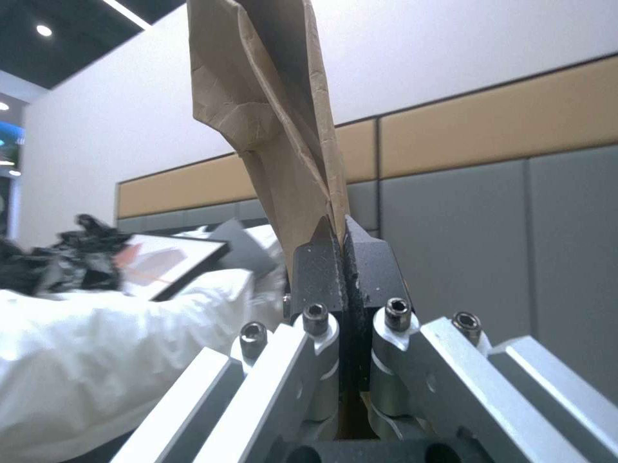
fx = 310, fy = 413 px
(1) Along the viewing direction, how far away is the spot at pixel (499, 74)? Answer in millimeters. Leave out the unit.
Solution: 1231
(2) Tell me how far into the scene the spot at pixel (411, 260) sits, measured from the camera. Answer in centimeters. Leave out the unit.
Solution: 128.4
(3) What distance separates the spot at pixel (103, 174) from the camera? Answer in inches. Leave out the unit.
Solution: 107.1
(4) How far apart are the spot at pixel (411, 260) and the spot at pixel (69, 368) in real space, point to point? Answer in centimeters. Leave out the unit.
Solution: 112.9
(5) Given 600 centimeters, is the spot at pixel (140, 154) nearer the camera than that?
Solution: yes
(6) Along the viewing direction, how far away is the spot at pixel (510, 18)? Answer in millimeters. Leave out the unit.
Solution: 1243
